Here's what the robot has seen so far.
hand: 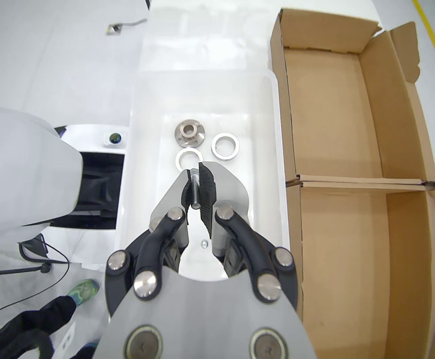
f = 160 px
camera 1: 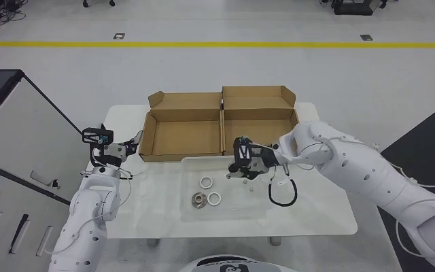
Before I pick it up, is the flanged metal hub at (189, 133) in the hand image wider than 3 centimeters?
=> yes
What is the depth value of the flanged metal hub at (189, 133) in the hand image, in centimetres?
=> 29.8 centimeters
